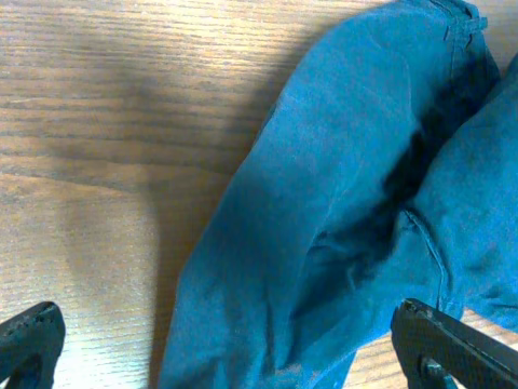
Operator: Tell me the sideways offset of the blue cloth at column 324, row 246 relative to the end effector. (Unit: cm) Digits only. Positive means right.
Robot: 5.0
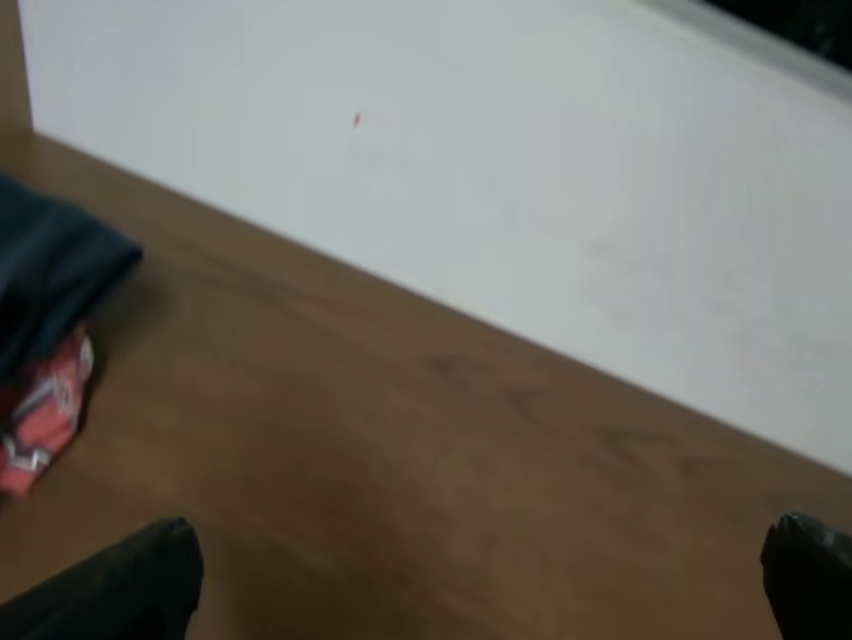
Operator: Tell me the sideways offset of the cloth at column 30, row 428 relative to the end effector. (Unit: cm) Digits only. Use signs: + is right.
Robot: -30.4
